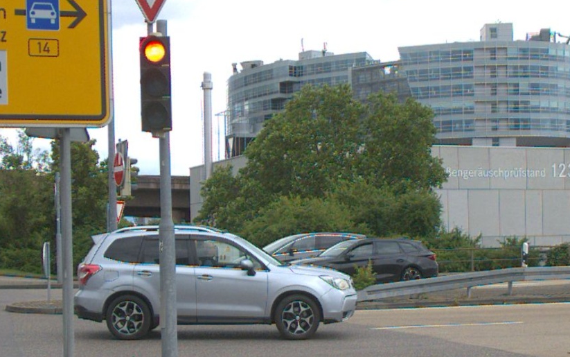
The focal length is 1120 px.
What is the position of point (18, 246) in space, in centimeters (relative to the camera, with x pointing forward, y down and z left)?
(6401, 372, 1526)

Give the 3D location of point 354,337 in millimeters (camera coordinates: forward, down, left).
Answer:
(17301, 2362, -1082)

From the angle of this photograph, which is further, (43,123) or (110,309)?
(110,309)

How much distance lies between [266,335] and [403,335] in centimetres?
227

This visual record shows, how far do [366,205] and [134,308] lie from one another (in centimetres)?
3729

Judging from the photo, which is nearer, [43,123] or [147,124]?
[43,123]

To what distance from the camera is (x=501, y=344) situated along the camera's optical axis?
16333 millimetres

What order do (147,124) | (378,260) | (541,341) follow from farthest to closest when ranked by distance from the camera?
(378,260) → (541,341) → (147,124)

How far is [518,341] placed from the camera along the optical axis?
1672 cm

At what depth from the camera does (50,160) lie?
212ft

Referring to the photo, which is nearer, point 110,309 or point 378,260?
point 110,309

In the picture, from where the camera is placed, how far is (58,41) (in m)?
10.3

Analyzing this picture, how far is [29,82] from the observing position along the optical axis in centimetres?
1017

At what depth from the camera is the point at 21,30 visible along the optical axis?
33.5 ft

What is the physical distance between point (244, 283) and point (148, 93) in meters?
6.77

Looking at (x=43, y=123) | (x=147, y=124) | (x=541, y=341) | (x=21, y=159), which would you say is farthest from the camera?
(x=21, y=159)

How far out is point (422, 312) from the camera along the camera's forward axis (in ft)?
76.9

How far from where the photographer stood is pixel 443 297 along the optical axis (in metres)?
26.0

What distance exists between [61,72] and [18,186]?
182 ft

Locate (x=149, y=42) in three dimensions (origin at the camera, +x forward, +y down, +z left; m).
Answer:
(11.14, -1.27, 1.34)

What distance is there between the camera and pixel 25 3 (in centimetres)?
1021

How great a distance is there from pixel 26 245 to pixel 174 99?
54657 mm

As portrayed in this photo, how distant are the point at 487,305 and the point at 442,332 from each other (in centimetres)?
695
